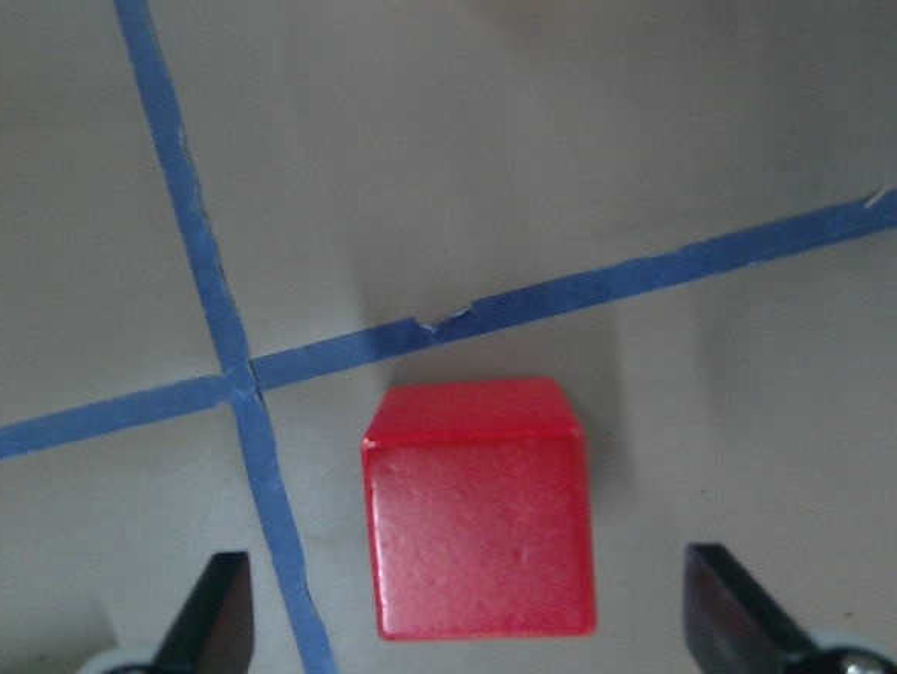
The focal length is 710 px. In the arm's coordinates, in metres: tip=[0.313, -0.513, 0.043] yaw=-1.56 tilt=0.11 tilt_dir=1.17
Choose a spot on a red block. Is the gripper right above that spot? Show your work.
Red block: pixel (473, 466)
Going straight down, the gripper lands at: (464, 567)
Error right in the image ≈ 0.003 m
Error up in the image ≈ 0.024 m
Image right, in the arm's axes = (cos(yaw), sin(yaw)) = (cos(-1.56), sin(-1.56)) = (0.011, -1.000)
Image up, in the arm's axes = (-sin(yaw), cos(yaw)) = (1.000, 0.011)
Move = error right × image right + error up × image up = 0.003 × (0.011, -1.000) + 0.024 × (1.000, 0.011) = (0.024, -0.003) m
Goal = tip + move = (0.313, -0.513) + (0.024, -0.003) = (0.337, -0.516) m
Distance to move = √(0.024² + (-0.003)²) = 0.024 m
Lined up (within 0.02 m)? 0.024 ≥ 0.02, so no
